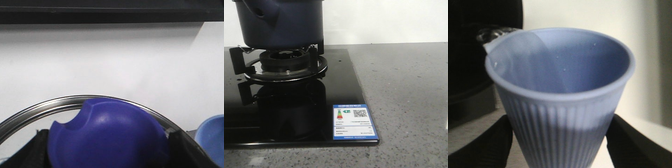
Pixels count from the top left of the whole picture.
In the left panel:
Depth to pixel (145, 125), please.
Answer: about 12.2 centimetres
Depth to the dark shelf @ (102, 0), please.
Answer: about 31.4 centimetres
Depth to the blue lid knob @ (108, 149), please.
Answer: about 11.5 centimetres
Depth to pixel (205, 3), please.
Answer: about 38.0 centimetres
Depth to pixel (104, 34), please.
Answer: about 40.4 centimetres
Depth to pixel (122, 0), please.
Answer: about 32.5 centimetres
